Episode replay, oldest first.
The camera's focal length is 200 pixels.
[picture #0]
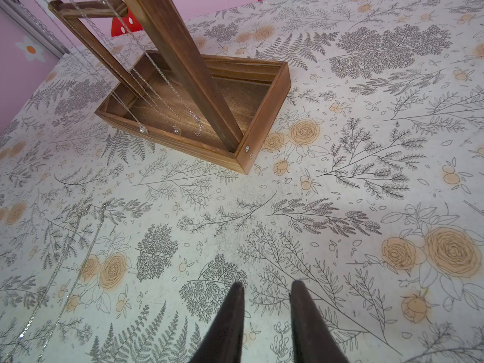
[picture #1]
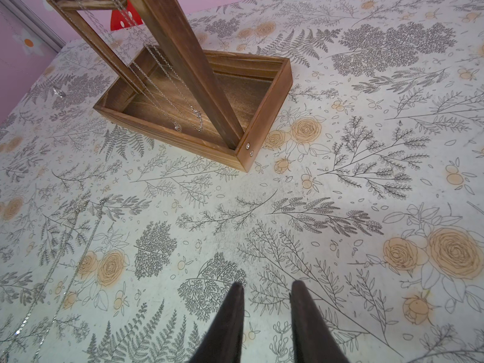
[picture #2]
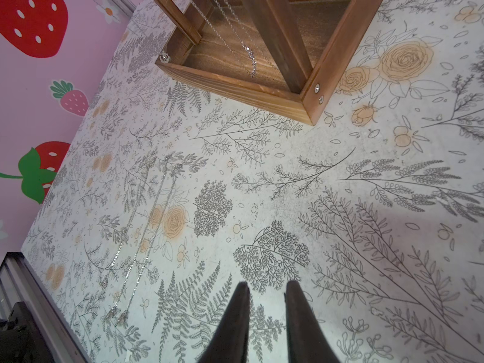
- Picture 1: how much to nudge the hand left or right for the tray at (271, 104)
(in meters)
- Right by 0.005 m.
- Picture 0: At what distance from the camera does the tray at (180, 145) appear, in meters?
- 0.283 m.
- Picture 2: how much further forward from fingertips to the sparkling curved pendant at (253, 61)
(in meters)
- 0.251 m.
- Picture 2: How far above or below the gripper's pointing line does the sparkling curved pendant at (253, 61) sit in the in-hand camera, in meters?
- Up by 0.096 m.
